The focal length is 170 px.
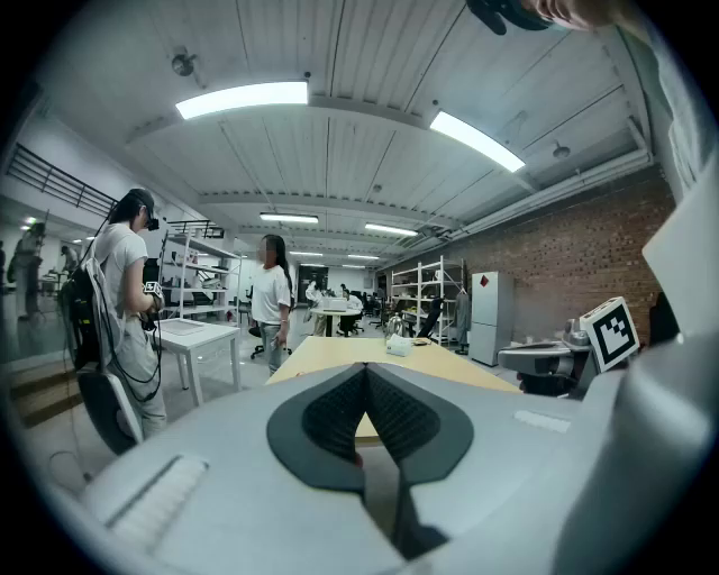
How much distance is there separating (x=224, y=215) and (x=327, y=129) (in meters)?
3.595

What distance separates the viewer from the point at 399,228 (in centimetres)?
345.1

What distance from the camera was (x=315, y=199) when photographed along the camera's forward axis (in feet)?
9.503

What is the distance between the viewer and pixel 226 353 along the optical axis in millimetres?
2217

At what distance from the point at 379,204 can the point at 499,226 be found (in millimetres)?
2389

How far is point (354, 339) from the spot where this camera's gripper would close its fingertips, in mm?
1244

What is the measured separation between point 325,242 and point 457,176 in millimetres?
4057

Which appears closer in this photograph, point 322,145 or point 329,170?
point 322,145

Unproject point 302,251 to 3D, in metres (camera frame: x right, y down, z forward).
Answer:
(-1.871, -1.016, 5.173)

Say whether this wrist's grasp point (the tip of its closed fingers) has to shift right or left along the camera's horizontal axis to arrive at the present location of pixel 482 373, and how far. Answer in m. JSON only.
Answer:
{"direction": "right", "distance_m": 0.581}

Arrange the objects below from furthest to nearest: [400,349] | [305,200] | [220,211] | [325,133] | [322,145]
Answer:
[220,211] → [305,200] → [322,145] → [325,133] → [400,349]

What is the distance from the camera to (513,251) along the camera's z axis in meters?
2.362

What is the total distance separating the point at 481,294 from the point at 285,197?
12.557 ft

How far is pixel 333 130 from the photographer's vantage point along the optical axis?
4.943ft

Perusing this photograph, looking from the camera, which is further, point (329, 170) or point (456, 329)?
point (456, 329)

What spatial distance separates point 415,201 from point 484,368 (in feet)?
10.235

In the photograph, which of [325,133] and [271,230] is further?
[271,230]

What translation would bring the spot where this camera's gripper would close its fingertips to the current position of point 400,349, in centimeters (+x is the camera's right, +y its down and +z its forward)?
(22.3, 34.6, 84.8)

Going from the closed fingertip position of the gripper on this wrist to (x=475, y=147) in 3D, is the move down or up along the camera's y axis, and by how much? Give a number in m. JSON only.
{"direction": "up", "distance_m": 1.343}

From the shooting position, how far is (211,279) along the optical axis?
2979 mm

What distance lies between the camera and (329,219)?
3.974 m

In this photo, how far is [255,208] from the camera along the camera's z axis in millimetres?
3251

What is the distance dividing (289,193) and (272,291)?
7.740ft

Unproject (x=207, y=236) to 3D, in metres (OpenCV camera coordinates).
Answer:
(-6.369, -1.923, 5.443)

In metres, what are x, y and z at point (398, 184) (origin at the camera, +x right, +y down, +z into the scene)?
(0.589, -1.589, 2.487)

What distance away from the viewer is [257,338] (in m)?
3.186

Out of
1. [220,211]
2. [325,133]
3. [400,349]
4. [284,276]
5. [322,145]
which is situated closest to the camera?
[400,349]
